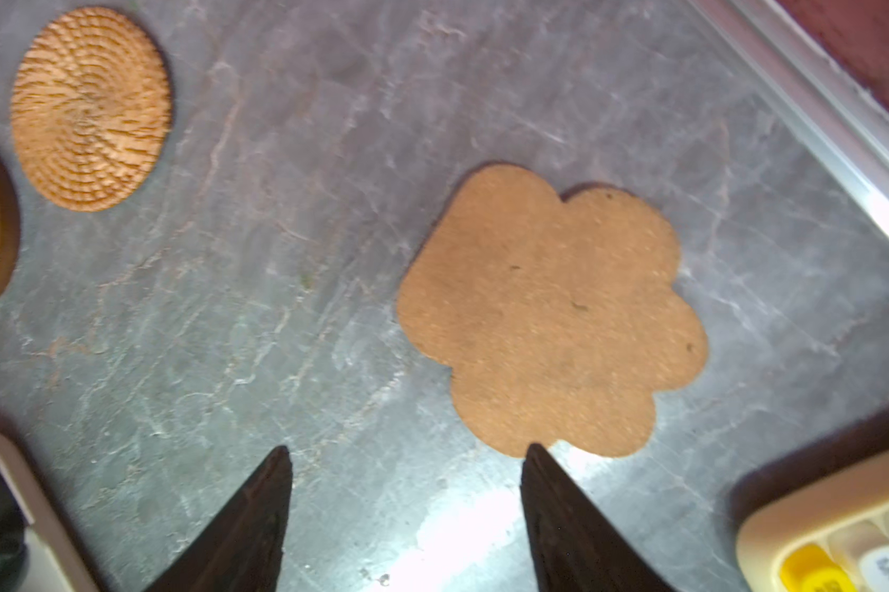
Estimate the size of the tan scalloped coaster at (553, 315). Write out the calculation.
Actual size ≈ 12.0 cm
Opposite edges: (480, 440), (632, 194)
Size in pixels = √((632 − 480)² + (440 − 194)²) = 289 px
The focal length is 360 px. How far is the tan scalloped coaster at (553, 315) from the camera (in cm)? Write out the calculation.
Depth = focal length × actual size / size in pixels = 360 × 12.0 / 289 = 14.9 cm
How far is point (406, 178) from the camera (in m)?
0.17
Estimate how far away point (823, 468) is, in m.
0.14
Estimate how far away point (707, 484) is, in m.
0.15
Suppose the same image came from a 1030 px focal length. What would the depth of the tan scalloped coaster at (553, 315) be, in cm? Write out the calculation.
Depth = focal length × actual size / size in pixels = 1030 × 12.0 / 289 = 42.8 cm
